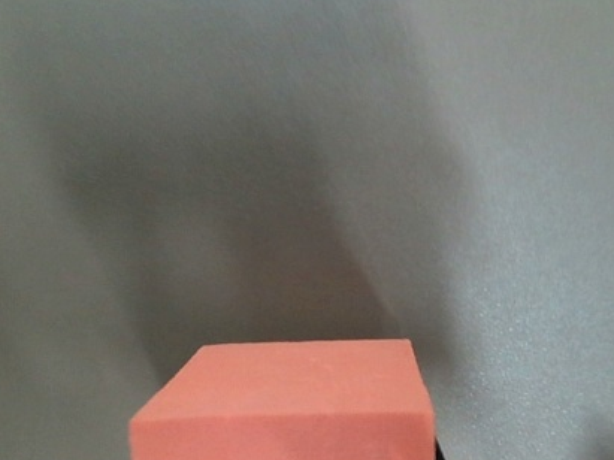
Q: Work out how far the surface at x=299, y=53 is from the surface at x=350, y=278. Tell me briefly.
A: Around 7.3 cm.
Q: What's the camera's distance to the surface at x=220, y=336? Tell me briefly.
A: It's 19.1 cm away.
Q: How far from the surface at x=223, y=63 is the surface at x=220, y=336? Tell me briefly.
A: It's about 8.8 cm.
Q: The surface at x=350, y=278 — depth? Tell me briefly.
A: 18.4 cm or so.
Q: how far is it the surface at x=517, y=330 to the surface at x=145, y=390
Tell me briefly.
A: roughly 12.3 cm
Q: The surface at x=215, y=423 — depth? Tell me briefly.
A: Looks like 11.2 cm.
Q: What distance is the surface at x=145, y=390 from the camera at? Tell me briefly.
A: About 19.5 cm from the camera.
